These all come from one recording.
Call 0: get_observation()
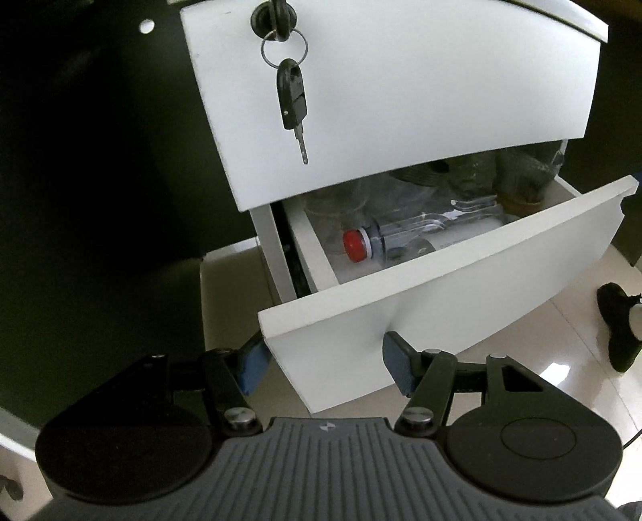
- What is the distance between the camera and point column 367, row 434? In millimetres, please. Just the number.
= 55
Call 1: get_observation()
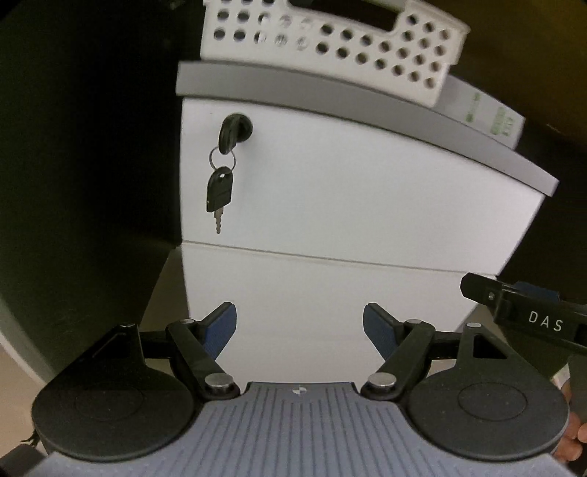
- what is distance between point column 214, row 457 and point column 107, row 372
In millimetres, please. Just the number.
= 41
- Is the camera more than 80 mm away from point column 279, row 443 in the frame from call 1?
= Nope.
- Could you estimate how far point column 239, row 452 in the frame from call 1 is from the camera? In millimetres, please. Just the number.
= 41
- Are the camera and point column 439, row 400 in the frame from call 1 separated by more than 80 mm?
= Nope.
